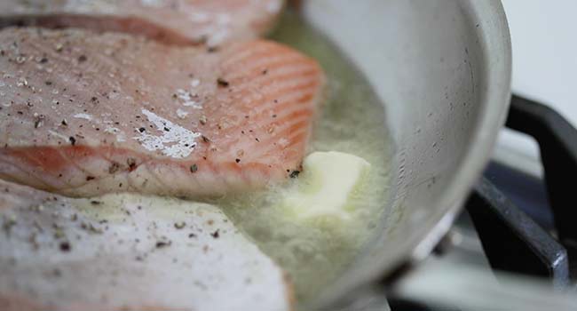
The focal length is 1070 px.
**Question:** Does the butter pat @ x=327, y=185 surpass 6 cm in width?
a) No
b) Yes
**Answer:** a

